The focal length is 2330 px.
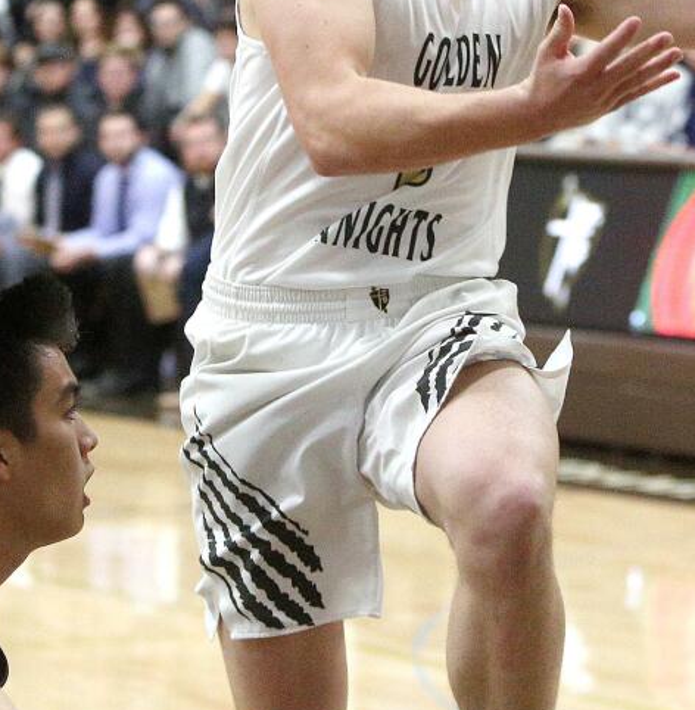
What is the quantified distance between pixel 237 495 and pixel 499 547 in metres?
0.53

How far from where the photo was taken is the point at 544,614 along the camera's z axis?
3.12m

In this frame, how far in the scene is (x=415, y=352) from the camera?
10.9 feet

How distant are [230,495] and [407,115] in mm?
745

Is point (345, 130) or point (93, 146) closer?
point (345, 130)

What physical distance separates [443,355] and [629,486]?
5.38 m

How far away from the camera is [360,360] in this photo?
3323 millimetres

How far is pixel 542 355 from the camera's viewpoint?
28.8 feet

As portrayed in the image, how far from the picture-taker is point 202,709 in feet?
18.2

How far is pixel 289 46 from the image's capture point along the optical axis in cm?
312

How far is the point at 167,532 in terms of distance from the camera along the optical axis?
789cm

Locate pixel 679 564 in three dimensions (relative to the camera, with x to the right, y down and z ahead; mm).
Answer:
(1029, 651, 7226)

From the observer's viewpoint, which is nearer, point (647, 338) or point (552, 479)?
point (552, 479)

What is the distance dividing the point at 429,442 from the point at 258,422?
0.33 metres

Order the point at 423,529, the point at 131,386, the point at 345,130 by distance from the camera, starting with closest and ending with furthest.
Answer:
1. the point at 345,130
2. the point at 423,529
3. the point at 131,386

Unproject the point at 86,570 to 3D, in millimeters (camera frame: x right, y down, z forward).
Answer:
(-797, 657, 7218)

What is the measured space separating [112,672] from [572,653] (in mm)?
1193

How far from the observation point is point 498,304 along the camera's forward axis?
344 centimetres

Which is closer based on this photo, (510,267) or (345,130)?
(345,130)

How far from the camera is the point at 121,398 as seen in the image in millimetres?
11047

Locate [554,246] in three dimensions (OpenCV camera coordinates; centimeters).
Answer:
(81, -42, 914)

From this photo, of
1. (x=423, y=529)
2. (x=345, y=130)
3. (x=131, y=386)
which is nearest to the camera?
(x=345, y=130)

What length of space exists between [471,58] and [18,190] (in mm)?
8393
